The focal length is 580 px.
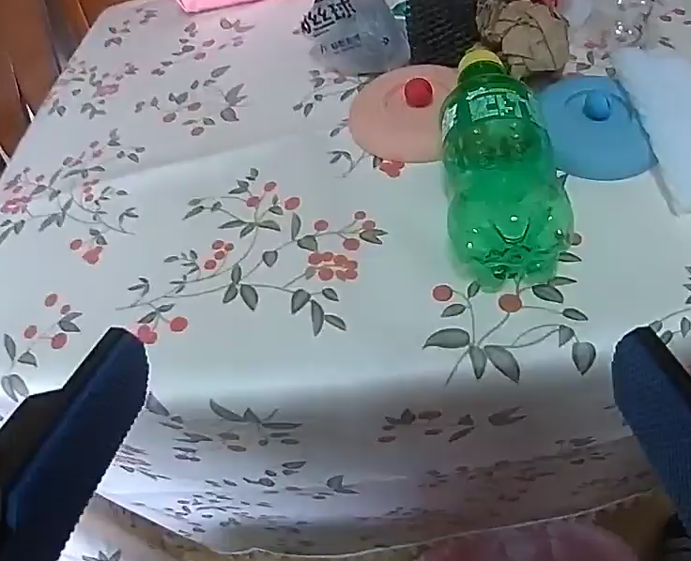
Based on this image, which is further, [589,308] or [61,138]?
[61,138]

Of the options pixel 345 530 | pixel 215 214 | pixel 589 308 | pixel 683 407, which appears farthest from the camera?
pixel 345 530

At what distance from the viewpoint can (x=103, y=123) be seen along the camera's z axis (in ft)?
1.443

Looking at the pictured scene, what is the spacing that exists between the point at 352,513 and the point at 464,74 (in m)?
0.351

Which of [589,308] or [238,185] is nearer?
[589,308]

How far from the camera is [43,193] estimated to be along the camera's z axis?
39.9 cm

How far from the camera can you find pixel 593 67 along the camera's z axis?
1.235ft

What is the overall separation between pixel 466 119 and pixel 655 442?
0.733ft

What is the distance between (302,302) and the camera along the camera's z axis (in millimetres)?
302

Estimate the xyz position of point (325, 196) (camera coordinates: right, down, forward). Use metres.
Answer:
(-0.012, -0.050, 0.346)

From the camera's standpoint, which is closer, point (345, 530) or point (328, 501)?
point (328, 501)

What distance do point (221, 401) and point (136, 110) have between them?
0.275 metres

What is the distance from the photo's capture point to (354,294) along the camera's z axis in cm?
30.0

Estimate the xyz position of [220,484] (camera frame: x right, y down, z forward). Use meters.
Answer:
(-0.090, 0.150, 0.394)

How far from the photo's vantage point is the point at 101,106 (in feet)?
1.502

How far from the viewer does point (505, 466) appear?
1.217 feet

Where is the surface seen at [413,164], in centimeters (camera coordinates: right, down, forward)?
(4.2, -7.1, 35.1)

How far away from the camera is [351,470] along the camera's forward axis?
1.182 feet

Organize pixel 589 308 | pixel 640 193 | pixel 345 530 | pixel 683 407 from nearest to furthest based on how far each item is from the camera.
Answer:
pixel 683 407, pixel 589 308, pixel 640 193, pixel 345 530

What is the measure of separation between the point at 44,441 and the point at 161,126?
15.06 inches

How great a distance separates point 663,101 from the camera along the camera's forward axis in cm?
31.5

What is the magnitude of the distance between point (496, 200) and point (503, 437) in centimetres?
14.9

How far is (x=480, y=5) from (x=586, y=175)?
0.144 metres
